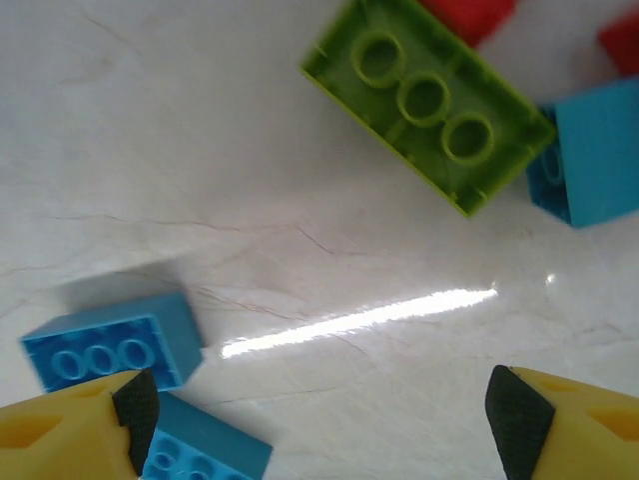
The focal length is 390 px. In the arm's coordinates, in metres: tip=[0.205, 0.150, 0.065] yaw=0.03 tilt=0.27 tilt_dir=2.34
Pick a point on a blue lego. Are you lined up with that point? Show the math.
Blue lego: at (150, 332)
Where the gripper would land: (347, 295)
Error right in the image ≈ -0.071 m
Error up in the image ≈ -0.011 m
Image right, in the arm's axes = (cos(yaw), sin(yaw)) = (cos(0.03), sin(0.03)) = (1.000, 0.030)
Image up, in the arm's axes = (-sin(yaw), cos(yaw)) = (-0.030, 1.000)
Move = error right × image right + error up × image up = -0.071 × (1.000, 0.030) + (-0.011) × (-0.030, 1.000) = (-0.071, -0.013) m
Target = tip + move = (0.205, 0.150) + (-0.071, -0.013) = (0.134, 0.137) m
Distance to move = √((-0.071)² + (-0.013)²) = 0.072 m
Lined up (within 0.02 m)? 0.072 ≥ 0.02, so no
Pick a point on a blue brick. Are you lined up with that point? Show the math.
Blue brick: at (584, 179)
Where the gripper would land: (347, 295)
Error right in the image ≈ 0.060 m
Error up in the image ≈ 0.047 m
Image right, in the arm's axes = (cos(yaw), sin(yaw)) = (cos(0.03), sin(0.03)) = (1.000, 0.030)
Image up, in the arm's axes = (-sin(yaw), cos(yaw)) = (-0.030, 1.000)
Move = error right × image right + error up × image up = 0.060 × (1.000, 0.030) + 0.047 × (-0.030, 1.000) = (0.059, 0.049) m
Target = tip + move = (0.205, 0.150) + (0.059, 0.049) = (0.264, 0.199) m
Distance to move = √(0.059² + 0.049²) = 0.077 m
Lined up (within 0.02 m)? 0.077 ≥ 0.02, so no
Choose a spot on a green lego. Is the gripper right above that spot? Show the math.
Green lego: at (389, 62)
Where the gripper would land: (347, 295)
Error right in the image ≈ 0.013 m
Error up in the image ≈ 0.077 m
Image right, in the arm's axes = (cos(yaw), sin(yaw)) = (cos(0.03), sin(0.03)) = (1.000, 0.030)
Image up, in the arm's axes = (-sin(yaw), cos(yaw)) = (-0.030, 1.000)
Move = error right × image right + error up × image up = 0.013 × (1.000, 0.030) + 0.077 × (-0.030, 1.000) = (0.011, 0.077) m
Target = tip + move = (0.205, 0.150) + (0.011, 0.077) = (0.216, 0.227) m
Distance to move = √(0.011² + 0.077²) = 0.078 m
Lined up (within 0.02 m)? 0.078 ≥ 0.02, so no
